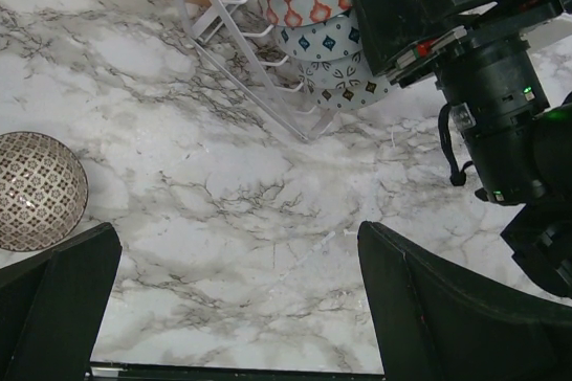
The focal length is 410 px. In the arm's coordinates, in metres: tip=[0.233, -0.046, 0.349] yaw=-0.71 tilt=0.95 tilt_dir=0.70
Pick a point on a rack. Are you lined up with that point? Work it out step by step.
Rack: pixel (307, 121)
Where the gripper would land if it went straight down: (190, 211)
Gap right in the image ≈ 0.144 m
Gap up in the image ≈ 0.109 m
Image right, in the arm's axes = (cos(yaw), sin(yaw)) = (cos(-0.71), sin(-0.71)) = (0.758, -0.652)
Image up, in the arm's axes = (-sin(yaw), cos(yaw)) = (0.652, 0.758)
Move = gap right × image right + gap up × image up = 0.144 × (0.758, -0.652) + 0.109 × (0.652, 0.758) = (0.180, -0.011) m
Goal = tip + move = (0.233, -0.046) + (0.180, -0.011) = (0.413, -0.057) m
Length of the move = √(0.180² + (-0.011)²) = 0.180 m
Lined up (within 0.02 m)? 0.180 ≥ 0.02, so no
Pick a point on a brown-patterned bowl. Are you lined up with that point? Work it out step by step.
Brown-patterned bowl: pixel (22, 189)
Where the gripper would land if it went straight down: (190, 211)
Gap right in the image ≈ -0.177 m
Gap up in the image ≈ 0.025 m
Image right, in the arm's axes = (cos(yaw), sin(yaw)) = (cos(-0.71), sin(-0.71)) = (0.758, -0.652)
Image up, in the arm's axes = (-sin(yaw), cos(yaw)) = (0.652, 0.758)
Move = gap right × image right + gap up × image up = -0.177 × (0.758, -0.652) + 0.025 × (0.652, 0.758) = (-0.118, 0.134) m
Goal = tip + move = (0.233, -0.046) + (-0.118, 0.134) = (0.115, 0.088) m
Length of the move = √((-0.118)² + 0.134²) = 0.179 m
Lined up (within 0.02 m)? 0.179 ≥ 0.02, so no
